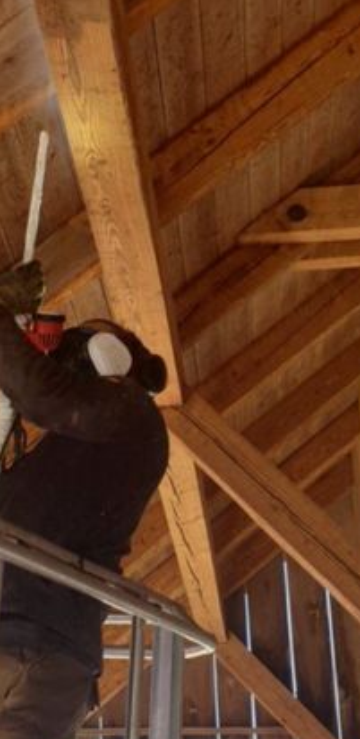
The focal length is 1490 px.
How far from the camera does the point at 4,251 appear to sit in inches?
167

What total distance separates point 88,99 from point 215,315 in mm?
2274

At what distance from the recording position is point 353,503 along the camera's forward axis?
9216mm

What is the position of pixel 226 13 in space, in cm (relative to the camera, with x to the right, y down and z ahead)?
(13, -97, 401)

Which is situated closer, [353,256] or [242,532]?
[353,256]

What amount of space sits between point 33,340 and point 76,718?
784 millimetres

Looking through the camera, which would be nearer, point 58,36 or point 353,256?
point 58,36

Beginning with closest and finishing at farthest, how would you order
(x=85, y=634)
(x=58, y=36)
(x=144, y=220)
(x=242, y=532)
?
1. (x=85, y=634)
2. (x=58, y=36)
3. (x=144, y=220)
4. (x=242, y=532)

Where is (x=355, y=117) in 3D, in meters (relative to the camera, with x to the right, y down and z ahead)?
(0.63, -0.91, 5.35)

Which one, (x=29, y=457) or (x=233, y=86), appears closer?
(x=29, y=457)

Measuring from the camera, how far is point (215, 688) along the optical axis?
10572 mm

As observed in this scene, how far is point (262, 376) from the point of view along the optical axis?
20.5 ft

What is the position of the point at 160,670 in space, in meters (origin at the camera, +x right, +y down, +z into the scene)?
(-0.03, 0.48, 2.38)

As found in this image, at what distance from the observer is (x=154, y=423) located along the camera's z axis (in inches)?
95.9

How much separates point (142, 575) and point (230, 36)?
423 cm

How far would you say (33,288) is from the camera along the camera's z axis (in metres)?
2.83

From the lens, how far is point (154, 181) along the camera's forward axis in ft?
14.0

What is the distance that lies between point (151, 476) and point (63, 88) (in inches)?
41.9

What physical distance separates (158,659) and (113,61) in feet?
4.07

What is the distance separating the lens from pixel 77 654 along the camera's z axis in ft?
7.01

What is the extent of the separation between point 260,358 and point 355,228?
999 mm

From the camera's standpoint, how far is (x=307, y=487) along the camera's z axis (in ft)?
28.8

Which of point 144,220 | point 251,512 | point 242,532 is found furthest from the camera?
point 242,532
